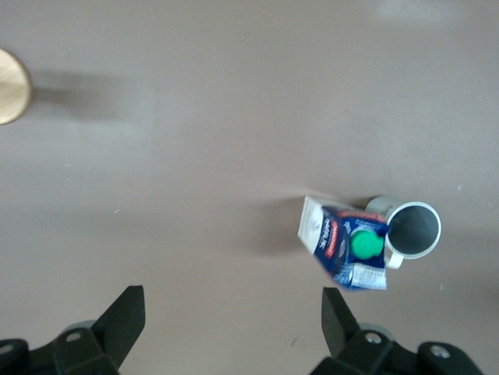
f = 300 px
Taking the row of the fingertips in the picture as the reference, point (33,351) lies below it.
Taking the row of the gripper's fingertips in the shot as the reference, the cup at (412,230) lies above it.
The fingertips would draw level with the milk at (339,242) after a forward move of 198 mm.
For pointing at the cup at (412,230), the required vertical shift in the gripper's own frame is down.
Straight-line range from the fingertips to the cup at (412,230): 434 mm.
